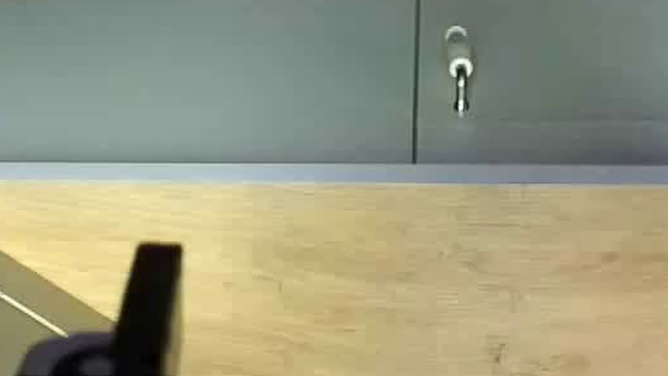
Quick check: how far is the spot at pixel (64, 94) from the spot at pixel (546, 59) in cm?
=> 56.7
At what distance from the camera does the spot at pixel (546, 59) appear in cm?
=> 113.8
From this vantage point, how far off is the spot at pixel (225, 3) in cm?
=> 139.7
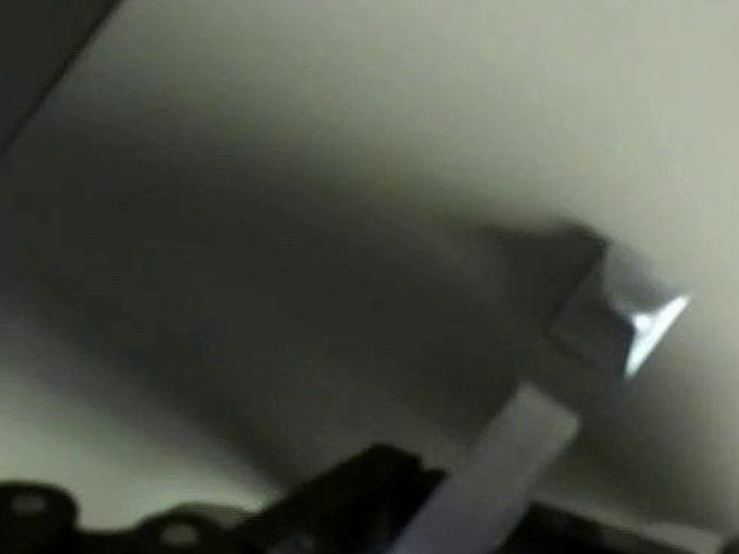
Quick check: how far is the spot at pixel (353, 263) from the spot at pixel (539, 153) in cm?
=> 3.4
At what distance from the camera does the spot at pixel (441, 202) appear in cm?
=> 18.7
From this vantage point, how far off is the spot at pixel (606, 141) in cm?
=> 18.7
